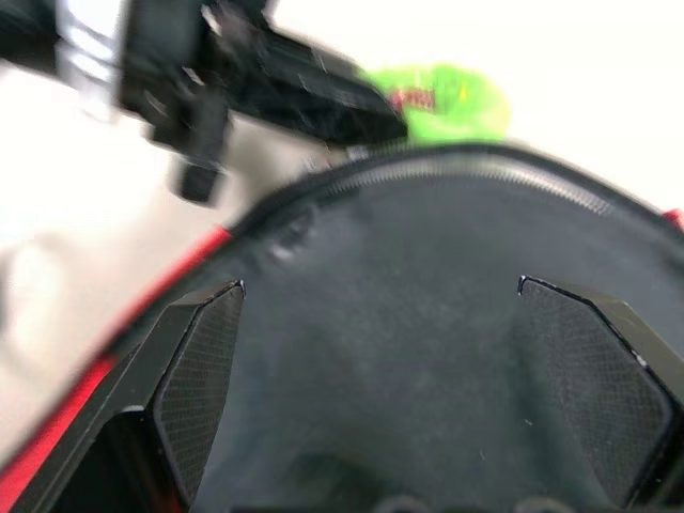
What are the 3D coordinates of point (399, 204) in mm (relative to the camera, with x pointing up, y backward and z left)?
(20, -159, -23)

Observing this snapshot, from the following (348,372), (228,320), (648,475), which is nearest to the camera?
(648,475)

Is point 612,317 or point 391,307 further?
point 391,307

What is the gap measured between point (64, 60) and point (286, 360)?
10.9cm

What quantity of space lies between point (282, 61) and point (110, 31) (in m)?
0.052

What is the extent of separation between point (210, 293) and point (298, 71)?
0.299ft

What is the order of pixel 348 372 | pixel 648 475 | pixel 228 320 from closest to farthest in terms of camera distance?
pixel 648 475
pixel 228 320
pixel 348 372

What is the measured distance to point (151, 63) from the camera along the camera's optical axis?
11.9 centimetres

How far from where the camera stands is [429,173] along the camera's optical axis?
0.538ft

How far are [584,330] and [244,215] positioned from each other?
0.109 m

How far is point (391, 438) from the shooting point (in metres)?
0.117

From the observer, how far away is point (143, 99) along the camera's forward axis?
0.129 m

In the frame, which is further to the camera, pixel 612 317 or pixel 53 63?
pixel 53 63

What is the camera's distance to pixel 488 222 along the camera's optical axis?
15.5 centimetres

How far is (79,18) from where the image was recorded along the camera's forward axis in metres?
0.111

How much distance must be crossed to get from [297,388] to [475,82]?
15.3 cm

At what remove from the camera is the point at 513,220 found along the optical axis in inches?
6.10

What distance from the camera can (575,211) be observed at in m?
0.154

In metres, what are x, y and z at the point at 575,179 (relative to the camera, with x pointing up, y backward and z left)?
(0.029, -0.157, -0.089)

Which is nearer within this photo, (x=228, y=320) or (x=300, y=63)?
(x=228, y=320)

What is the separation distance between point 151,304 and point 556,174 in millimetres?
151

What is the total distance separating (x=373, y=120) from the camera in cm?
16.3

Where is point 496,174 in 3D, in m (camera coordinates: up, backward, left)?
(0.032, -0.164, -0.062)
